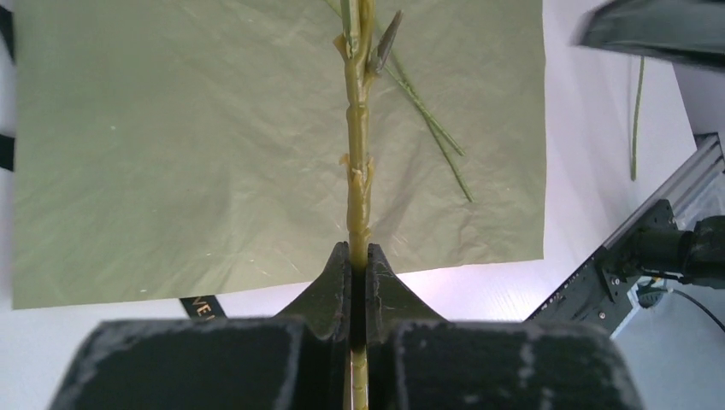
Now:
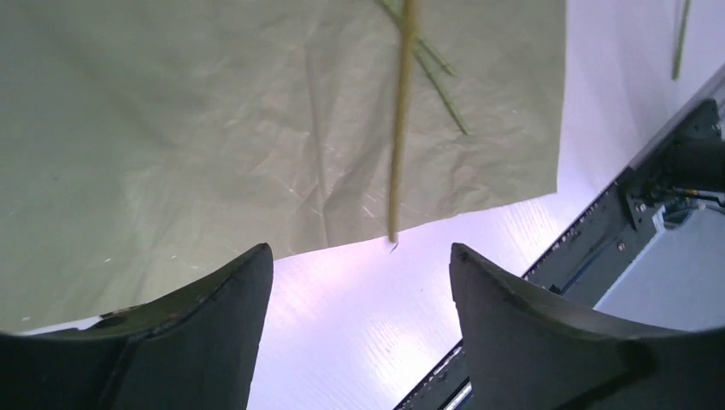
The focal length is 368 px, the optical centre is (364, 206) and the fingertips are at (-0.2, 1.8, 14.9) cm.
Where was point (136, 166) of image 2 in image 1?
[240, 189]
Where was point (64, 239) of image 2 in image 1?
[183, 234]
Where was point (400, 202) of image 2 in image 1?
[419, 247]
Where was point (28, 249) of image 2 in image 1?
[157, 238]
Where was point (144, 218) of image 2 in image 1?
[238, 227]
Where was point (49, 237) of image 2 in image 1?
[173, 230]
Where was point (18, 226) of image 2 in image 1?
[156, 220]
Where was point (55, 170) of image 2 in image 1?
[189, 184]
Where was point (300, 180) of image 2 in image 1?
[345, 219]
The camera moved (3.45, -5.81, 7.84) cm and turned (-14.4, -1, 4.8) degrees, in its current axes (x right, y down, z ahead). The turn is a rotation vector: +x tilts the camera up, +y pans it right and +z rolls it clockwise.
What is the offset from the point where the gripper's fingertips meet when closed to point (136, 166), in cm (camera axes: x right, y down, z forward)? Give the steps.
Match in image 1: (240, 189)
Lens distortion: small
Without the rotation = (240, 189) rotated by (14.4, 1, -4.8) degrees = (237, 105)
Parallax in x = 237 − 136 = 101 px
Pixels from centre = 237 − 364 = -127 px
Depth = (focal length × move right − pixels from centre × move ahead) / parallax = (368 × 3.45 − (-127) × 7.84) / 101 = (1269.6 − (-995.68)) / 101 = 2265.28 / 101 = 22.4 cm
Right of the camera ≈ -14.0 cm
Down from the camera ≈ -2.5 cm
From the fingertips = (right, down, depth) − fingertips = (-14.0, -2.5, 22.4) − (-0.2, 1.8, 14.9) = (-13.8, -4.3, 7.5) cm
Between the fingers? no
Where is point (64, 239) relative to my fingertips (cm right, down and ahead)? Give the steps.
Match in image 1: (183, 234)
Lens distortion: small
Without the rotation = (183, 234) rotated by (14.4, 1, -4.8) degrees = (189, 156)
Parallax in x = 189 − 64 = 125 px
Pixels from centre = 189 − 364 = -175 px
Depth = (focal length × move right − pixels from centre × move ahead) / parallax = (368 × 3.45 − (-175) × 7.84) / 125 = (1269.6 − (-1372)) / 125 = 2641.6 / 125 = 21.1 cm
Right of the camera ≈ -17.4 cm
Down from the camera ≈ 1.9 cm
From the fingertips = (right, down, depth) − fingertips = (-17.4, 1.9, 21.1) − (-0.2, 1.8, 14.9) = (-17.2, 0.1, 6.2) cm
Between the fingers? no
